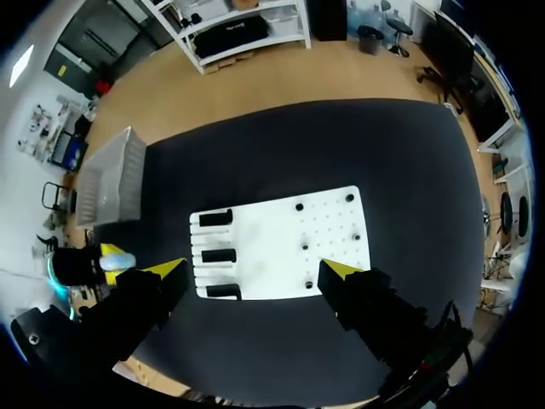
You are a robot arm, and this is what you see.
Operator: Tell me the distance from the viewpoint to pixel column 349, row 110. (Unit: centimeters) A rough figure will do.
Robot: 29
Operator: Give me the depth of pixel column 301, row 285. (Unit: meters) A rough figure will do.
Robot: 0.25
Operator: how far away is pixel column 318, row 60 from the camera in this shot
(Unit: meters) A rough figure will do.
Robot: 1.21
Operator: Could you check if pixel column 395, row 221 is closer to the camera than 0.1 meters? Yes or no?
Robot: No
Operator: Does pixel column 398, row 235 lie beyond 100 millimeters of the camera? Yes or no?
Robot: Yes
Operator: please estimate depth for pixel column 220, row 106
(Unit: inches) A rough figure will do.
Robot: 53
